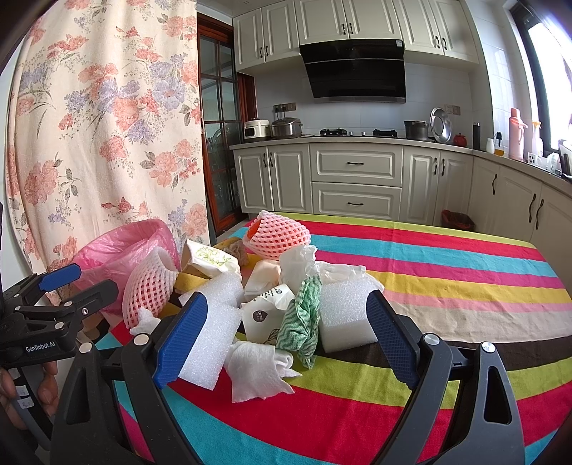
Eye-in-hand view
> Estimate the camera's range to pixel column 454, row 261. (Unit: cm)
about 31.9 cm
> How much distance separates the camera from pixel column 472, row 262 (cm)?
about 30.4 cm
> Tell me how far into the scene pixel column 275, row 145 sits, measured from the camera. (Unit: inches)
about 70.0 in
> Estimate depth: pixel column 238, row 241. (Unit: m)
about 0.374 m
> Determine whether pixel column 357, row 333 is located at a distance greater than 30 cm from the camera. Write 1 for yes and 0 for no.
0
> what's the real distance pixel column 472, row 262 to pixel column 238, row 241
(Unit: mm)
about 441 mm
